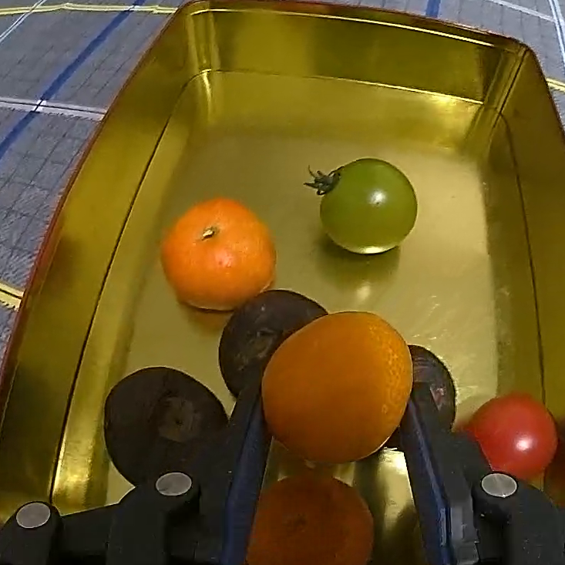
To help a person at the camera spot the orange citrus fruit located at (336, 385), should I tell them it's right or left of the mandarin located at (218, 254)? Right
If this photo were rotated 360 degrees, which side would the green tomato located at (368, 206) be on, right or left? Right
Suppose the orange citrus fruit located at (336, 385) is dragged straight away from the mandarin located at (218, 254). Which way does it move in the camera's view, right or left? Right
Where, left or right, would the green tomato located at (368, 206) be in a left-right mirrored copy of the picture? Left
Counting pixel rows from the top of the image, which of the green tomato located at (368, 206) or the orange citrus fruit located at (336, 385) has the lower row index? The green tomato
